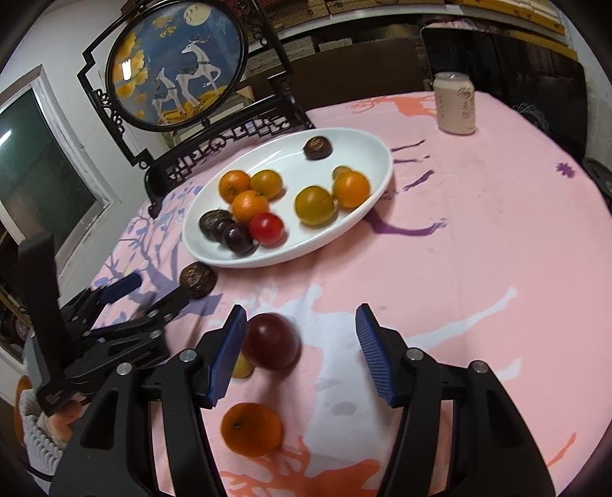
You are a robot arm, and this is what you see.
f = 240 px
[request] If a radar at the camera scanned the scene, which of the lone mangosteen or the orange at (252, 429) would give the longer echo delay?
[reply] the lone mangosteen
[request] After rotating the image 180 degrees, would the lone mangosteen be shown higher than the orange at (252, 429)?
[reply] no
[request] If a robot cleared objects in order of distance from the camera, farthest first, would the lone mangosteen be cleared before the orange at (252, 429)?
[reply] yes
